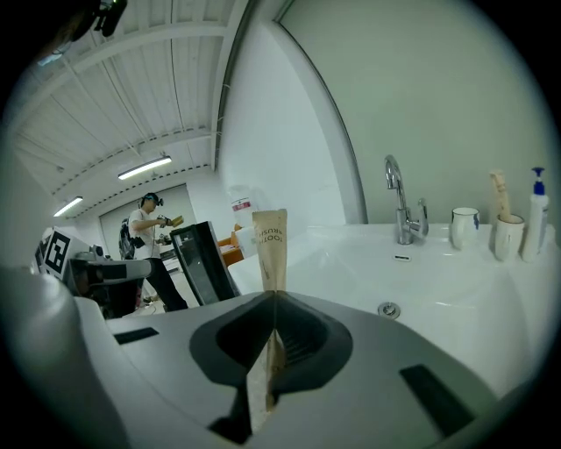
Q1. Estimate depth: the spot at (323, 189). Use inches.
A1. roughly 24.0 in

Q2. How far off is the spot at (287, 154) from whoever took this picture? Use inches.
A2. roughly 29.8 in

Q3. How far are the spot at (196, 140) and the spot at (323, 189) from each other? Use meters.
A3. roughly 2.874 m

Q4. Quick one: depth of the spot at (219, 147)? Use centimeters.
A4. roughly 246.5 cm

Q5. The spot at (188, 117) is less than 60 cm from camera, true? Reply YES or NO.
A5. NO

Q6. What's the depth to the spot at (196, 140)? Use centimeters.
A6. roughly 216.3 cm

